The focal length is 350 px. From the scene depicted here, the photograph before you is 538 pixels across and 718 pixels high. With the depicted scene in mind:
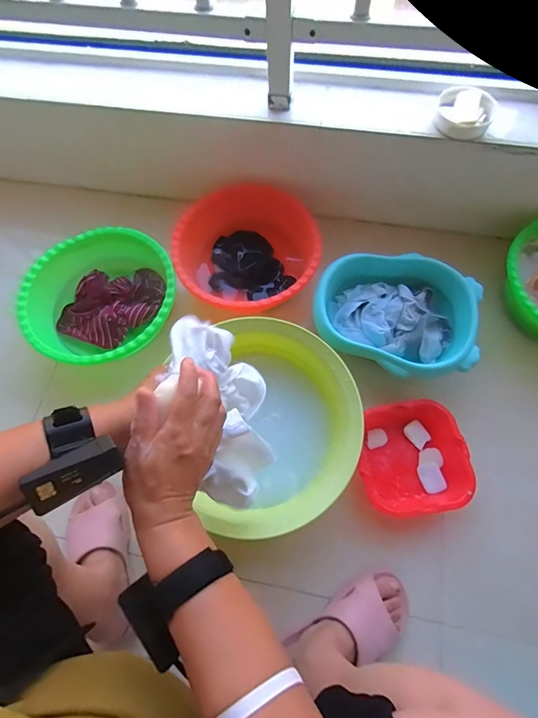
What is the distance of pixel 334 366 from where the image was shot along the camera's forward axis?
604 millimetres

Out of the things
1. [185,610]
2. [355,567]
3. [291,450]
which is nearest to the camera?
[185,610]

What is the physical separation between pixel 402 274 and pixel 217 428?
54.1cm

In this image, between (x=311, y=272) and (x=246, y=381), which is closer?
(x=246, y=381)

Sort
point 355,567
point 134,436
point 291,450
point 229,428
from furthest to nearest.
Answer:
point 355,567 → point 291,450 → point 229,428 → point 134,436

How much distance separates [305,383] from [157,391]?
0.362 m

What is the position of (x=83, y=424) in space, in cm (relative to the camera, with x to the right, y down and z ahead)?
(-16.3, 5.7, 30.7)

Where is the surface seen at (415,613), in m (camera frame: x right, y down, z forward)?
(0.249, 0.431, 0.592)

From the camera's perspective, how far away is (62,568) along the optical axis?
1.518 feet

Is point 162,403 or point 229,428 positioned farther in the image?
point 229,428

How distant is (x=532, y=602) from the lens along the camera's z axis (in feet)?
2.613

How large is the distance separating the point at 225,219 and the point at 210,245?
70 mm

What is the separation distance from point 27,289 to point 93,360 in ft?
0.729

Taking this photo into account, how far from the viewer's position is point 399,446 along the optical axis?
661 mm

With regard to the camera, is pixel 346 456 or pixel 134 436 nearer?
pixel 134 436

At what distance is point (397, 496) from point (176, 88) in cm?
103.6

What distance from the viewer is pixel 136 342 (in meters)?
0.653

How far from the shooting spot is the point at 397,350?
2.255 ft

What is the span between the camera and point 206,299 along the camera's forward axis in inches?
26.80

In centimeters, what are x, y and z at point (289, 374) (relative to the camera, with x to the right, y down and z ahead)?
(3.9, 2.8, 65.7)

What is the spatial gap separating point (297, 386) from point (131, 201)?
75.6 cm

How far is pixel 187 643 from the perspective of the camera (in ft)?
0.815

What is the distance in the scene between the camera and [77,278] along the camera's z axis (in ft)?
2.533
